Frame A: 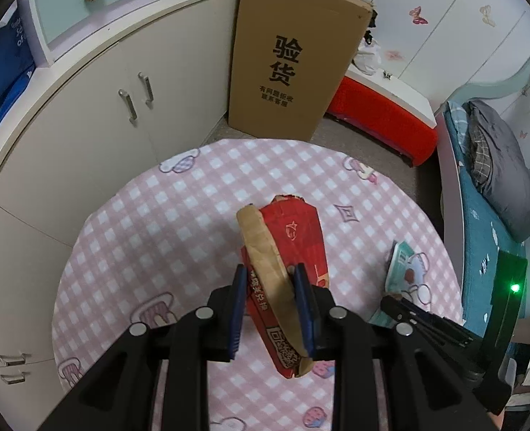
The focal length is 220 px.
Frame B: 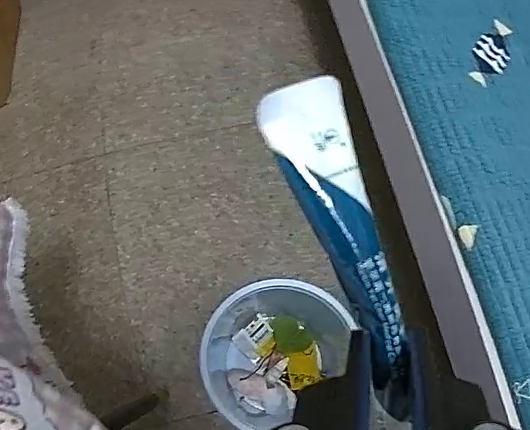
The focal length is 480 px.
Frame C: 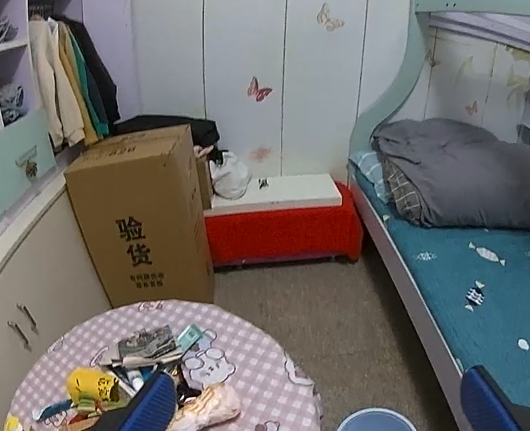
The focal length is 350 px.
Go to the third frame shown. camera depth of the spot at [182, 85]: 168.6 cm.
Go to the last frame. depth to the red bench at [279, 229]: 169.5 cm.
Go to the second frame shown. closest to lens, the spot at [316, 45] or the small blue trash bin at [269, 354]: The small blue trash bin at [269, 354].
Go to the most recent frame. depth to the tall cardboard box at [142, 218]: 123.0 cm.
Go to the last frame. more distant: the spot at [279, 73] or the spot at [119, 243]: The spot at [279, 73].
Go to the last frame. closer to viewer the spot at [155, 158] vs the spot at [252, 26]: The spot at [155, 158].
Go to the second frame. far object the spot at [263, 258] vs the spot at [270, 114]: The spot at [263, 258].
